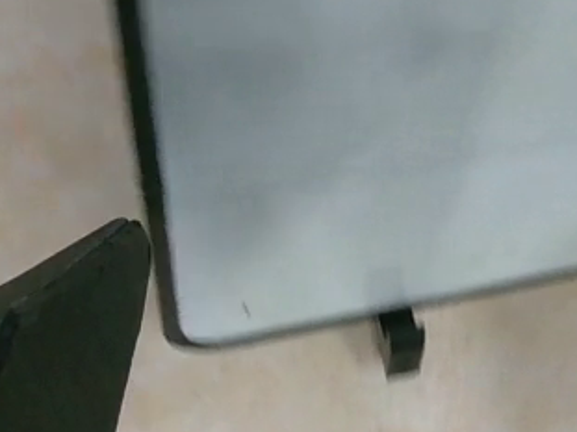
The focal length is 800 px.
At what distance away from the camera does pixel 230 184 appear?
0.666 ft

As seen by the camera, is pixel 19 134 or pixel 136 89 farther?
pixel 19 134

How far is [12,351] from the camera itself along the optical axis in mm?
98

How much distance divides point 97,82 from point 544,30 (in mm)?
175

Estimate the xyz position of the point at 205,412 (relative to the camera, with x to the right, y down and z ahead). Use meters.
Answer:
(-0.029, 0.071, 0.305)

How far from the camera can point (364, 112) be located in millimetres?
189

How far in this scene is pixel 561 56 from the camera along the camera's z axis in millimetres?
187

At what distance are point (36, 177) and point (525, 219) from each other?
17.1cm

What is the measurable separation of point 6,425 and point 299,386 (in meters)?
0.220

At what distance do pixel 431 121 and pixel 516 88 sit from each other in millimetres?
23

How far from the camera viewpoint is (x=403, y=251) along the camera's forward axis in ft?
0.839

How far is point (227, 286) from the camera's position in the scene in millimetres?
249

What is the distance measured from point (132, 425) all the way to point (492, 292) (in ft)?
0.483

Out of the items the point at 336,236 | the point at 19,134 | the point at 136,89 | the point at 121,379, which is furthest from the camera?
the point at 19,134

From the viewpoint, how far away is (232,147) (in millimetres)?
191

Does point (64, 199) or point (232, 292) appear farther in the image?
point (64, 199)

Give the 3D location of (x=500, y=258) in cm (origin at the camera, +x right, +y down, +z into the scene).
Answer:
(7.5, 1.5, 28.0)

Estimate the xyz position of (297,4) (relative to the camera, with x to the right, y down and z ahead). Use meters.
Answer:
(0.002, -0.042, 0.155)

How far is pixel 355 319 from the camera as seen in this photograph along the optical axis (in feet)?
0.975

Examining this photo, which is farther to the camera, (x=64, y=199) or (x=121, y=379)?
(x=64, y=199)

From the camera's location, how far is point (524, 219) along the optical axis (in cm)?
25.8

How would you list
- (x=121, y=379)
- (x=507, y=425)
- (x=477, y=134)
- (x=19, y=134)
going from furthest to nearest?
1. (x=507, y=425)
2. (x=19, y=134)
3. (x=477, y=134)
4. (x=121, y=379)

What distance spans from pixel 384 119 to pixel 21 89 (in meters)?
0.155
